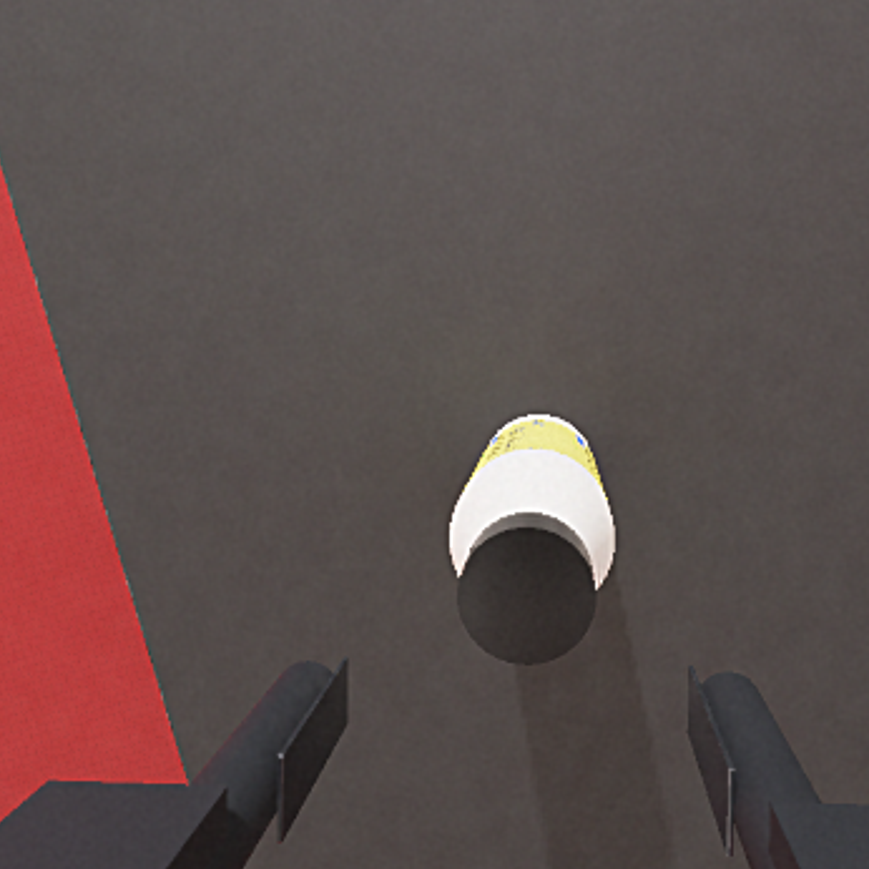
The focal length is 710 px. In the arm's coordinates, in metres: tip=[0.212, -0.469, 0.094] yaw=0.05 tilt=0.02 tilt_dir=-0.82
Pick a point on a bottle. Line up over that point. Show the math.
Bottle: at (531, 553)
Spot straight below the gripper: (523, 625)
Offset right in the picture ≈ 0.002 m
Offset up in the picture ≈ 0.016 m
Picture right, in the arm's axes = (cos(yaw), sin(yaw)) = (cos(0.05), sin(0.05)) = (0.999, 0.050)
Picture up, in the arm's axes = (-sin(yaw), cos(yaw)) = (-0.050, 0.999)
Move = offset right * picture right + offset up * picture up = 0.002 * (0.999, 0.050) + 0.016 * (-0.050, 0.999) = (0.001, 0.016) m
Goal = tip + move = (0.212, -0.469) + (0.001, 0.016) = (0.213, -0.453) m
Length of the move = sqrt(0.001^2 + 0.016^2) = 0.016 m
Already lined up (within 0.02 m)? 0.016 < 0.02, so yes
